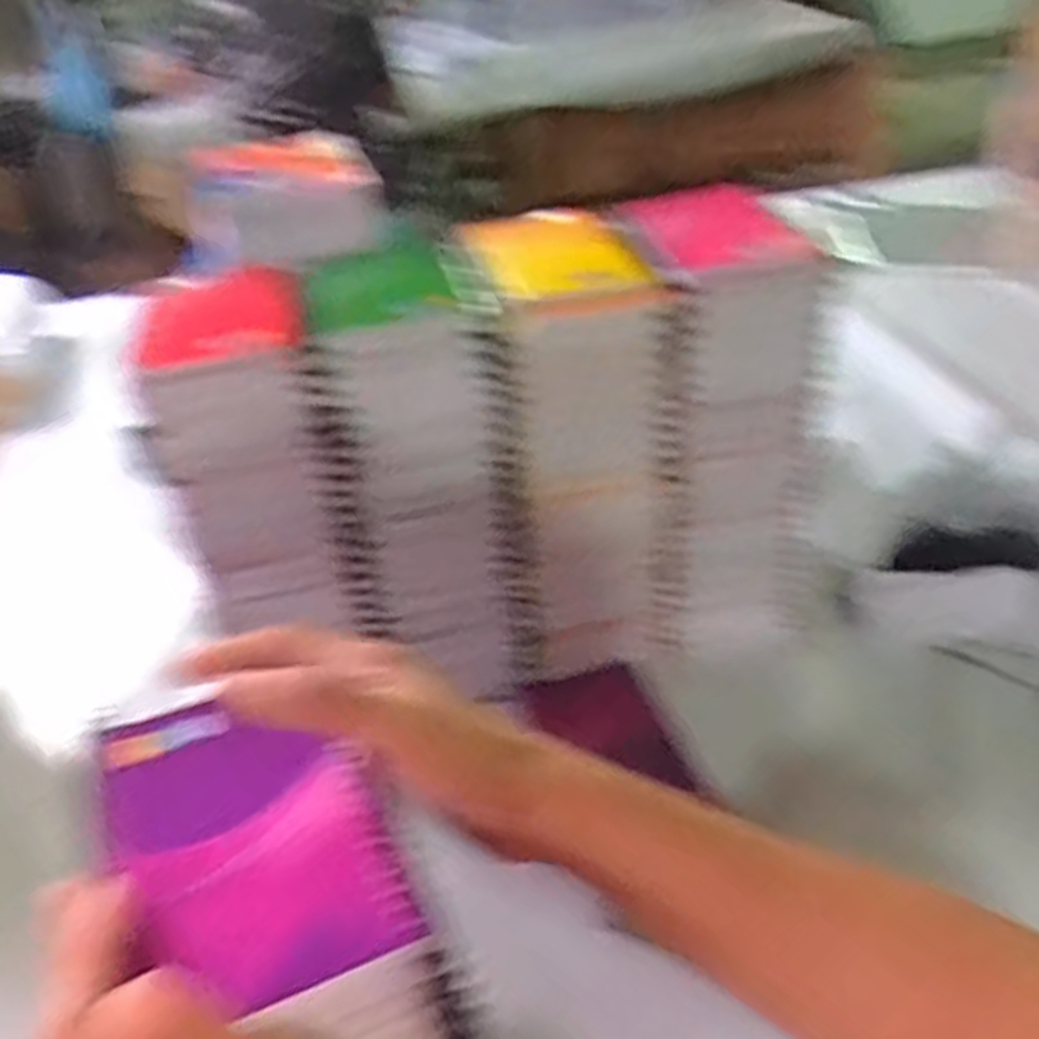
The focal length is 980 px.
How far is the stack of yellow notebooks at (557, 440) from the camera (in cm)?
64.8
